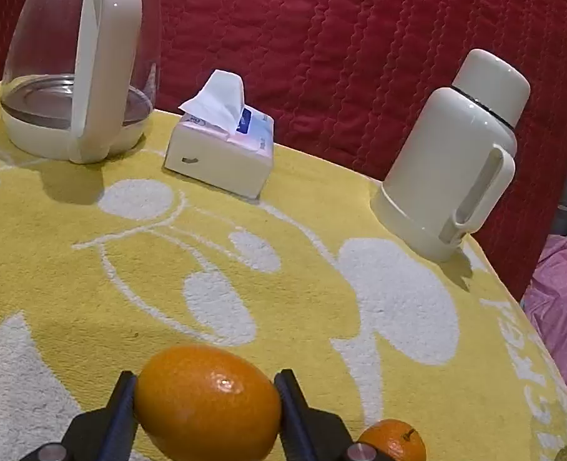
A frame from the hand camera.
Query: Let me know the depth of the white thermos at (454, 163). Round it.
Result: 39 cm
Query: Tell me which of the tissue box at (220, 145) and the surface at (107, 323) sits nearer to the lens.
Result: the surface at (107, 323)
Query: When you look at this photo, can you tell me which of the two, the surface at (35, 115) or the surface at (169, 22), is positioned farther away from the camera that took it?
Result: the surface at (169, 22)
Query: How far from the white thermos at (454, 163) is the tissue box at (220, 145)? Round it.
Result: 25 cm
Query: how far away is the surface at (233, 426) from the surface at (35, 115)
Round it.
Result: 30 cm
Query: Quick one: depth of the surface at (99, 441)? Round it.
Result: 7 cm
